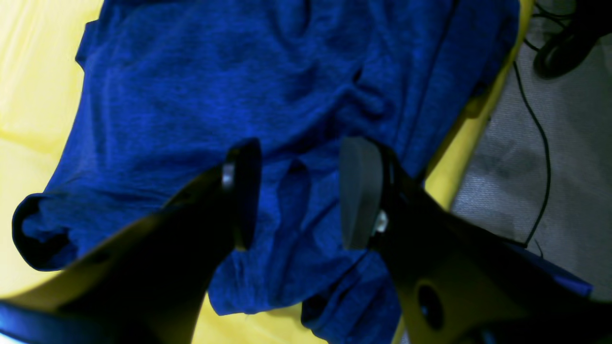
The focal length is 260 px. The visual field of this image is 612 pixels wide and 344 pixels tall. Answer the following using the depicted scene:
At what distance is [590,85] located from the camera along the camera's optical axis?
0.778 m

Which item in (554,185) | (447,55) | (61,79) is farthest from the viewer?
(554,185)

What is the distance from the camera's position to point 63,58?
0.707ft

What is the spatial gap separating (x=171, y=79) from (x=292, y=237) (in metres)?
0.133

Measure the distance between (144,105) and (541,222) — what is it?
108.4 centimetres

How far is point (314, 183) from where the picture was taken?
16.4cm

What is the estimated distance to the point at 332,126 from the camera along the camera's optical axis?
16.2cm

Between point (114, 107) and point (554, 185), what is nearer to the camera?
point (114, 107)

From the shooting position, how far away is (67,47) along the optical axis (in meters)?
0.215

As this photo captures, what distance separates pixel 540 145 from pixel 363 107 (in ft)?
3.116

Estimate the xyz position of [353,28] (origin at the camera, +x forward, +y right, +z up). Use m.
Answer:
(0.159, 0.026, 0.090)

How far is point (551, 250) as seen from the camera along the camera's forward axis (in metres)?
0.823

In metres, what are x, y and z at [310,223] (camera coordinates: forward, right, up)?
(0.162, 0.000, -0.030)

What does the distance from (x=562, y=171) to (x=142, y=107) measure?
1.096m

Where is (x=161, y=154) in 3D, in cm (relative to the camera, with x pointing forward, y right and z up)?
(17.1, -9.9, 1.3)

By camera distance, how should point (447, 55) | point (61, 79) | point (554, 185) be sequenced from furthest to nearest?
1. point (554, 185)
2. point (61, 79)
3. point (447, 55)

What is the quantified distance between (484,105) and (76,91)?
1.010 feet

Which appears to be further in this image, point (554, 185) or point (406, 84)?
point (554, 185)

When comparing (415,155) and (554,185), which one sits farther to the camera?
(554,185)

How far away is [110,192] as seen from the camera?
0.170 metres

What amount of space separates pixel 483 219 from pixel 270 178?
0.906 m

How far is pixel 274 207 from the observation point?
158mm

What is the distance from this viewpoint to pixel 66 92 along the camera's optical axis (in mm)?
216
